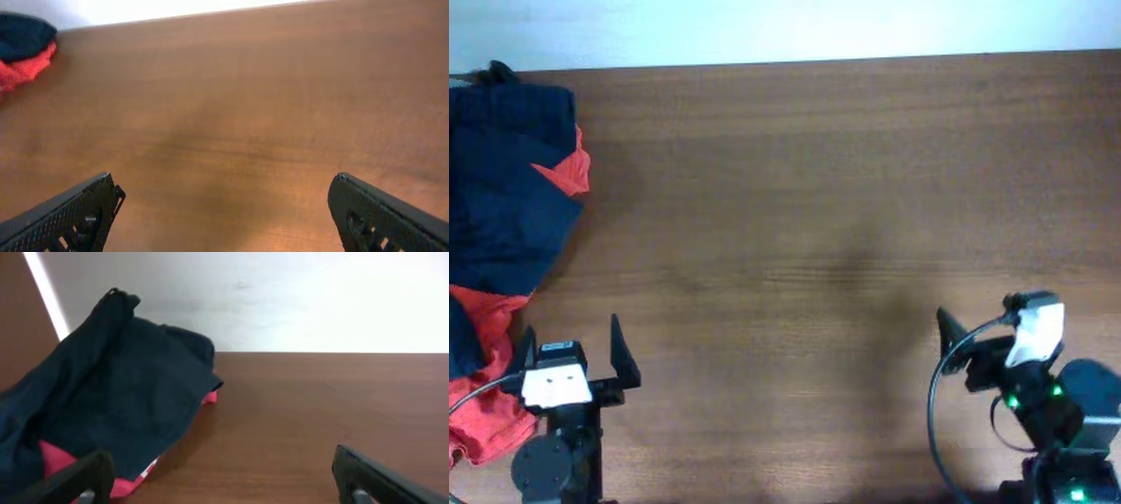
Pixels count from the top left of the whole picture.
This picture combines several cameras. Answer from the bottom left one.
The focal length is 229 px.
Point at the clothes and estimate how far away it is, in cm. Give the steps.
Location: (120, 392)
Opposite edges: (45, 358), (147, 466)
Span in pixels = sqrt((147 - 45)^2 + (466 - 358)^2) = 149 px
Physical span ≈ 19.1 cm
Distance from the camera = focal length * physical span / span in pixels = 229 * 19.1 / 149 = 29.4 cm
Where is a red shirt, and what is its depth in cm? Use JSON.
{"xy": [60, 458], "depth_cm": 25.1}
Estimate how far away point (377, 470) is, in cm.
7.0
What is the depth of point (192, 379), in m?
0.292
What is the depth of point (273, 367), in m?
0.540
